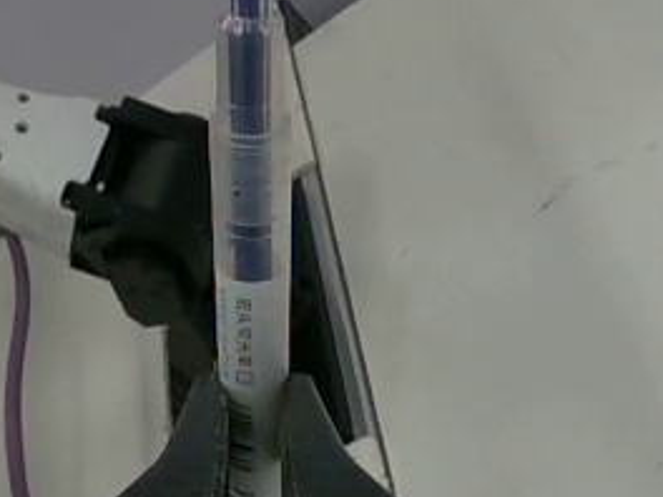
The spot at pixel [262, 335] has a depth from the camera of 13.1 centimetres.
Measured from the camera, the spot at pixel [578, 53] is 53.5 centimetres away.
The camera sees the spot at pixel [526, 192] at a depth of 50.2 centimetres.
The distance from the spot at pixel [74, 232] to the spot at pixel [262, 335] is 33.0 centimetres.
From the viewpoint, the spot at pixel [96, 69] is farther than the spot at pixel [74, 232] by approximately 31.6 centimetres.
